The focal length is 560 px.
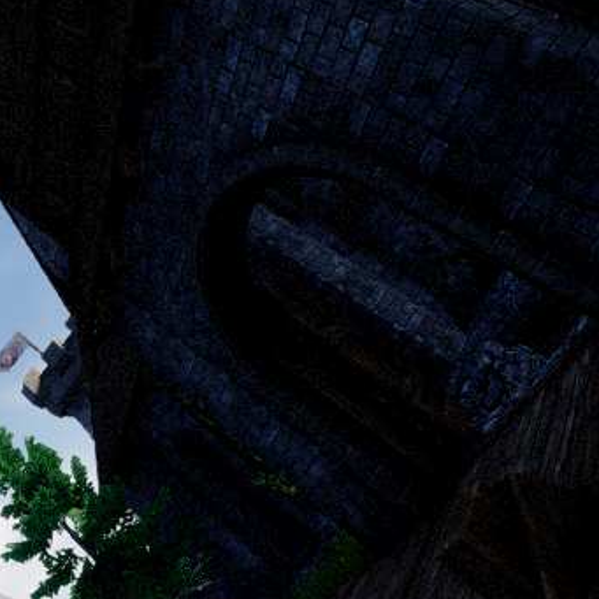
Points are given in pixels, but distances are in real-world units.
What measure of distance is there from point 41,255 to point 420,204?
6698mm

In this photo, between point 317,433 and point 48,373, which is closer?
point 317,433

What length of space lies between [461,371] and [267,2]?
6642 mm

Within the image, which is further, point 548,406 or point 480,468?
point 480,468

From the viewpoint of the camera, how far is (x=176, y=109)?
20.0 ft

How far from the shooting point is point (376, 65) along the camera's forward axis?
476 cm

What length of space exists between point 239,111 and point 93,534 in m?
12.6

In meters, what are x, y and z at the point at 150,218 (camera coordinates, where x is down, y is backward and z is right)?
(-1.10, -7.23, -2.01)

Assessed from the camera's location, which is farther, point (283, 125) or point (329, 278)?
point (329, 278)

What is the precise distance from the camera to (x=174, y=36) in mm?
5589

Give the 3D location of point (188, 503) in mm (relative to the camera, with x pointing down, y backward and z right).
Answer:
(5454, -16346, -3175)

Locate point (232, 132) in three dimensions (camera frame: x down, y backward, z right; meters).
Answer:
(-1.83, -5.88, -0.73)

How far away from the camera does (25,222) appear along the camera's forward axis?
8.76 metres

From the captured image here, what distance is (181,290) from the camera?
25.0 ft

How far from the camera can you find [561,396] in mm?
5206

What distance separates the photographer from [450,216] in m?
4.96

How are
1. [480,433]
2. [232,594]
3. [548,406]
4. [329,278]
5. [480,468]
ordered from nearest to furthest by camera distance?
[548,406]
[480,468]
[480,433]
[329,278]
[232,594]

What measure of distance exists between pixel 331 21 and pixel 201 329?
451cm

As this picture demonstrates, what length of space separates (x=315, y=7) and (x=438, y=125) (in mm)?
1490

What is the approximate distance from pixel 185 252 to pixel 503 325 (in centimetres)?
980

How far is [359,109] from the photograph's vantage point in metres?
5.09

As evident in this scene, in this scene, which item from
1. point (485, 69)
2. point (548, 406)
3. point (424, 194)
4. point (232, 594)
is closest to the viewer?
point (485, 69)

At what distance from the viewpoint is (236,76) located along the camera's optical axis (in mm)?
5501
